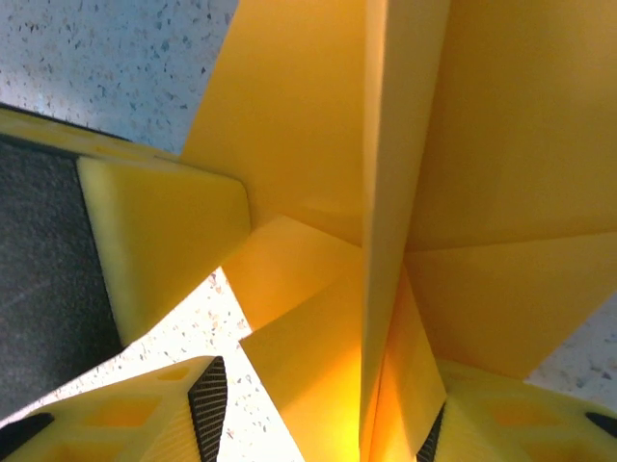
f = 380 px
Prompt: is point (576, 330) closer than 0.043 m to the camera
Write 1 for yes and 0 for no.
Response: 0

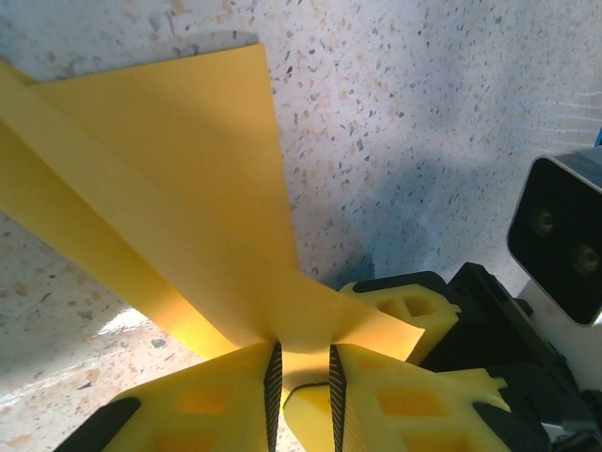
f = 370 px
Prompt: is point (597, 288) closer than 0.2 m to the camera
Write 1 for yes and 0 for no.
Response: 1

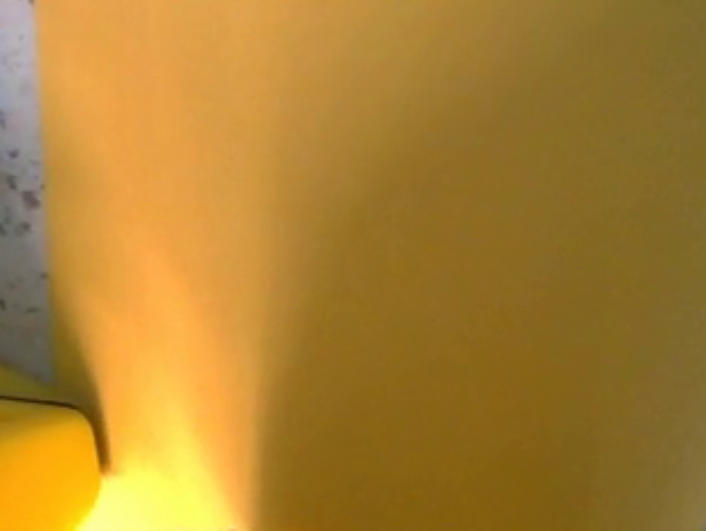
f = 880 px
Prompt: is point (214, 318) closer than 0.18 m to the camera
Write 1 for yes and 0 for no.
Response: 1

